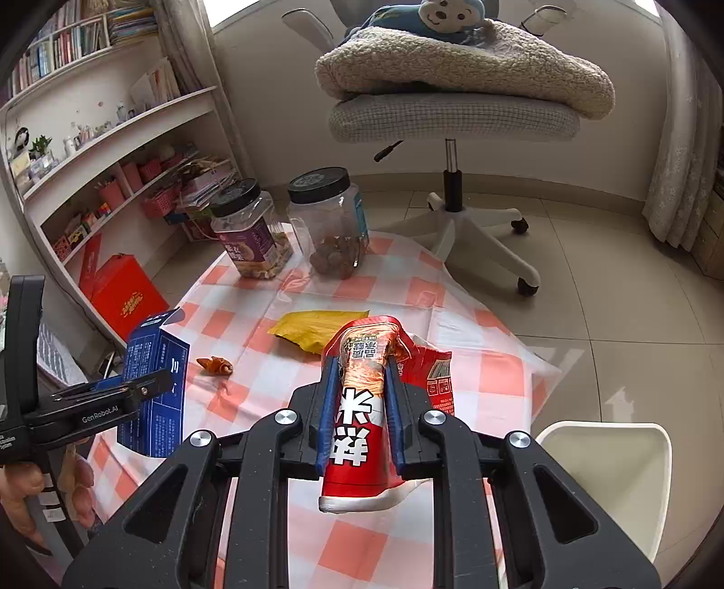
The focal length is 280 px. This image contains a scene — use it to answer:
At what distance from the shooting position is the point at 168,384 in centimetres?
17.3

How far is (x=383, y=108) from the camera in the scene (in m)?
0.351

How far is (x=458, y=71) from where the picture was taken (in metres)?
0.297

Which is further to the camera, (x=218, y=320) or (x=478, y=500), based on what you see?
(x=218, y=320)

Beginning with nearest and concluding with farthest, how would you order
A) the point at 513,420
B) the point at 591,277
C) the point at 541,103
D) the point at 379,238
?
the point at 513,420 → the point at 541,103 → the point at 379,238 → the point at 591,277

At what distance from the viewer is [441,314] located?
356mm

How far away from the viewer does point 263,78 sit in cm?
93.8

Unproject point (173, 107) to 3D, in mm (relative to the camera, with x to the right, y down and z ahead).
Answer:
(-807, -805, 777)

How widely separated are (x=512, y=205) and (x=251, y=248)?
1035 millimetres

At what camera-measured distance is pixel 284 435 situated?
0.230 ft

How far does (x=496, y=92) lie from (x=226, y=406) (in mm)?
610

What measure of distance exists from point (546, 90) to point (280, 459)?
53.4 cm

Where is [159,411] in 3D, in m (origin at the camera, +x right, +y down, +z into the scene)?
(-0.159, 0.091, 0.163)

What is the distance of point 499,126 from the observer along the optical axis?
0.333 m

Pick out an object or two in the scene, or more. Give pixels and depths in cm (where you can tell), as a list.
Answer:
- red snack bag (362, 408): 9.4 cm
- yellow wrapper (317, 328): 36.1 cm
- orange scrap (216, 365): 34.2 cm
- white bin (604, 476)

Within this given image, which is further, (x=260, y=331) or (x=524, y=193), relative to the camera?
(x=524, y=193)

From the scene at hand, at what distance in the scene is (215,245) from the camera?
1.248 metres

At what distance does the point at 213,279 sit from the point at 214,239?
36.50 inches
